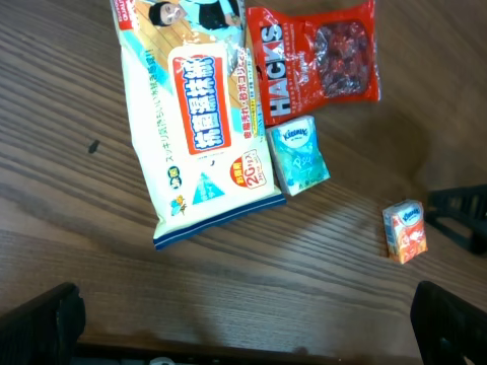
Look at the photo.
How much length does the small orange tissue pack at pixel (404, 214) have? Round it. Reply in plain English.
8 centimeters or so.
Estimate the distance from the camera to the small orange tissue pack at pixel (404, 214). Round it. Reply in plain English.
It's about 43 centimeters away.
